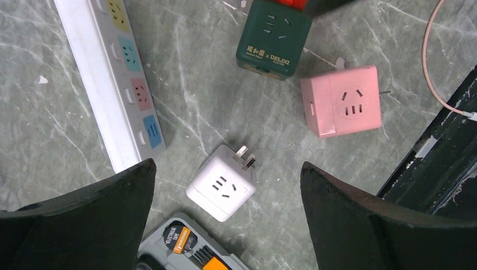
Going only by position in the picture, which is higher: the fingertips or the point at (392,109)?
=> The point at (392,109)
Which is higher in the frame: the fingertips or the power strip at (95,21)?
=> The power strip at (95,21)
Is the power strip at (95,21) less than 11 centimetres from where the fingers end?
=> No
